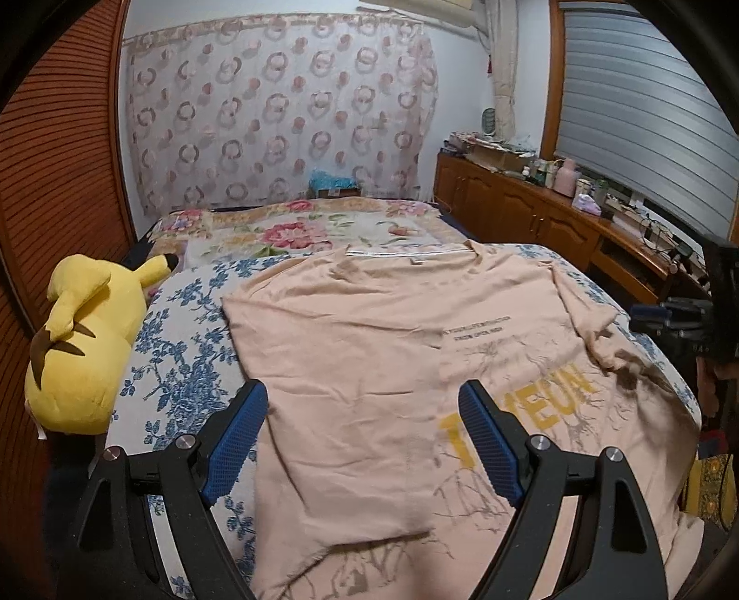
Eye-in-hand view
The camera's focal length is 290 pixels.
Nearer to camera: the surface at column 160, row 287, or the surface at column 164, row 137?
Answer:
The surface at column 160, row 287
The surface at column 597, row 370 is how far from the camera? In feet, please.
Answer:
About 0.8 ft
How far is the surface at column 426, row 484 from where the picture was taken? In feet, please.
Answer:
About 0.5 ft
